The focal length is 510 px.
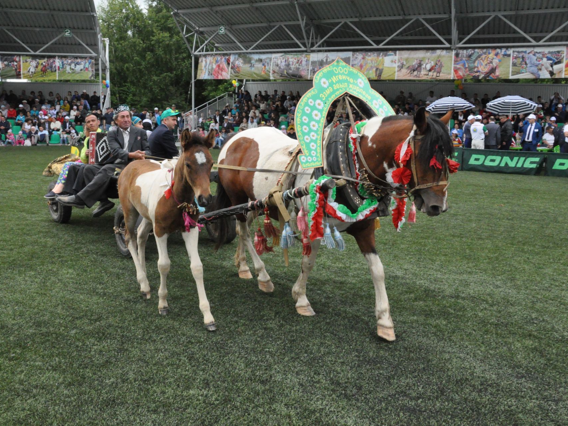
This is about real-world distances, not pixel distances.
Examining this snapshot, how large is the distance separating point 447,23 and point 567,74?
5385 millimetres

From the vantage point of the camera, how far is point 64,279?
5153 millimetres

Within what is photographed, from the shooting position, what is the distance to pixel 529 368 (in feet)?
11.4

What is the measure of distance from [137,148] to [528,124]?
13935 mm

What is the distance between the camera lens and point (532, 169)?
15158 mm

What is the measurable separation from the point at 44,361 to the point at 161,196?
1.57 metres

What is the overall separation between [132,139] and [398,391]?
4.91m

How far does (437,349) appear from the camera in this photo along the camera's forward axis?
12.3 feet

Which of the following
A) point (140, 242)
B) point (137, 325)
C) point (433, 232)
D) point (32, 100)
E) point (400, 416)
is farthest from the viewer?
point (32, 100)

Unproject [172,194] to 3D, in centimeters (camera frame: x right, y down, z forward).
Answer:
(-93, -16, 423)

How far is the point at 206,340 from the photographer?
3.85m

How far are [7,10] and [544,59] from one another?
77.4ft

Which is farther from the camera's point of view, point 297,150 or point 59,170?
point 59,170

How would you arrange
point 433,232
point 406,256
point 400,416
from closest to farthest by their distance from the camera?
point 400,416
point 406,256
point 433,232

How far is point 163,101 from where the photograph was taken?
153 feet

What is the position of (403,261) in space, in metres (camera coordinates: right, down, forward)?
(1.43, 0.57, 6.07)

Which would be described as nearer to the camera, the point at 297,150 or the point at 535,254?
the point at 297,150

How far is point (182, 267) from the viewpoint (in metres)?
5.79

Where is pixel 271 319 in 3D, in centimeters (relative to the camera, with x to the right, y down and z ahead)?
(-11, 90, 430)

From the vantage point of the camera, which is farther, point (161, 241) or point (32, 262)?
point (32, 262)

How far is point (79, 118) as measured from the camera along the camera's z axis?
26.9 m

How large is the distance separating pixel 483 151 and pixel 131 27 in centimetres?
4181

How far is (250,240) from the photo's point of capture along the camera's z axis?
17.9ft
